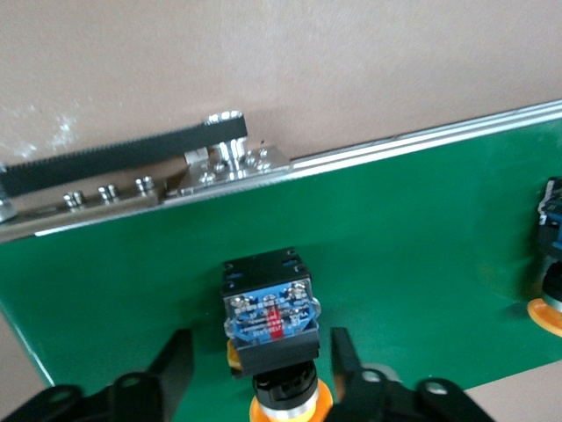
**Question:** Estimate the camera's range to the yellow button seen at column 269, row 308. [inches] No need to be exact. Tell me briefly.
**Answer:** Its depth is about 5 inches.

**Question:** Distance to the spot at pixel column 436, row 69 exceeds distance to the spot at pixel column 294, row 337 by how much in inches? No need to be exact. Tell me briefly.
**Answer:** The spot at pixel column 436, row 69 is 3 inches farther back.

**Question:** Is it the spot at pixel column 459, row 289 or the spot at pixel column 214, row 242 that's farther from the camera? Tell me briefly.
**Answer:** The spot at pixel column 459, row 289 is the more distant one.

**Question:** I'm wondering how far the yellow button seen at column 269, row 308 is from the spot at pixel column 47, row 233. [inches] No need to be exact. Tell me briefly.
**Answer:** It's about 4 inches.

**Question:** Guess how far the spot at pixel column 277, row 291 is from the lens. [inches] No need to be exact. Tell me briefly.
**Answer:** 5 inches from the camera.

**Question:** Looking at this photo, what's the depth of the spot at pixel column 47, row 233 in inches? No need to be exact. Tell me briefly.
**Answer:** Maybe 5 inches.

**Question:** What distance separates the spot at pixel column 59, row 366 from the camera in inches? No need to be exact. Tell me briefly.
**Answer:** It's about 6 inches away.

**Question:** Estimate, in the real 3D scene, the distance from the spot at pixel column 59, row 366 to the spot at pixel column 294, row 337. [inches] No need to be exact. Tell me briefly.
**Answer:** Around 4 inches.

